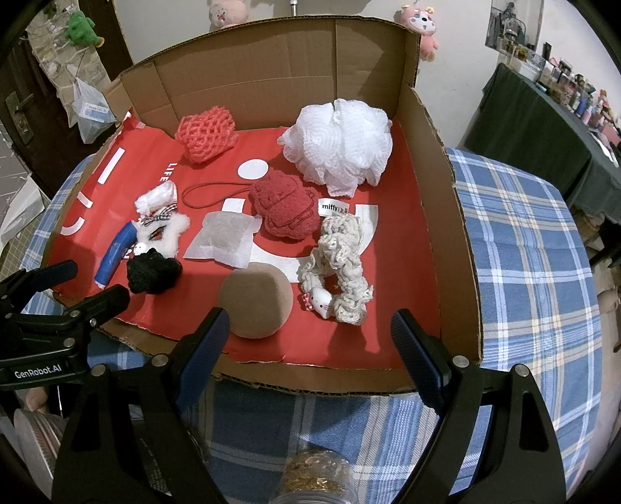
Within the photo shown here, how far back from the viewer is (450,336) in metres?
0.10

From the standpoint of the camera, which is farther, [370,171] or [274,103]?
[274,103]

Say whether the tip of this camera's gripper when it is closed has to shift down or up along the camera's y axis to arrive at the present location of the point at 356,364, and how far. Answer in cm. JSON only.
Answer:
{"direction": "down", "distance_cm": 3.7}

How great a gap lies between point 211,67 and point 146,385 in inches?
11.28

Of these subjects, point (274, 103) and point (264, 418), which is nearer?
point (264, 418)

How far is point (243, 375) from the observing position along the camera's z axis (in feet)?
0.36

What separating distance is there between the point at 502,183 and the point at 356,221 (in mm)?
216

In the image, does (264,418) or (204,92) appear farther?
(204,92)

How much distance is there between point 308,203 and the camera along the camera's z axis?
16.6 centimetres

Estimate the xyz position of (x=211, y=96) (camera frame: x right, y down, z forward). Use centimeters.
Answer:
(-11.6, -18.0, 22.8)

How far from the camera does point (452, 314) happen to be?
0.10m

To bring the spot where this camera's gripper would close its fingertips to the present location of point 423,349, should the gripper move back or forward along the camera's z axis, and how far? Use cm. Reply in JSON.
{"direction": "back", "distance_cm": 5.2}

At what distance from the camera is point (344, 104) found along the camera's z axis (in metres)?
0.17

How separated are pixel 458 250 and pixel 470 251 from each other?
10mm

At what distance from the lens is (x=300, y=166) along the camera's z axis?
0.652 ft

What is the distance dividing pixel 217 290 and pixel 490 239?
0.24 meters

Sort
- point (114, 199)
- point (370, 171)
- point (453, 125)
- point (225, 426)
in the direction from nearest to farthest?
point (225, 426) < point (370, 171) < point (114, 199) < point (453, 125)

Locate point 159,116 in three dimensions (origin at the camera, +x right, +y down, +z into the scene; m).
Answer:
(-0.205, -0.181, 0.246)

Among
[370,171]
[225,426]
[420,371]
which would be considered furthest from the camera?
[370,171]

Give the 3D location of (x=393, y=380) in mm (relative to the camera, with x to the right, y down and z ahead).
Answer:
(45, 71, 108)

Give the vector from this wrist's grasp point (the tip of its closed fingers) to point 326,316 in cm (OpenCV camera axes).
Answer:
(1.0, 0.7, 1.7)

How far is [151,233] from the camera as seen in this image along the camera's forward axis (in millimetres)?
186

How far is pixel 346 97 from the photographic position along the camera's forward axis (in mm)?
219

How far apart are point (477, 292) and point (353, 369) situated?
8.5cm

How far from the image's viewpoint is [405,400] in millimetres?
124

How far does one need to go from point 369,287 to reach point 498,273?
0.13 metres

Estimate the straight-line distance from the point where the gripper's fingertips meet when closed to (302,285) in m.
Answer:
0.03
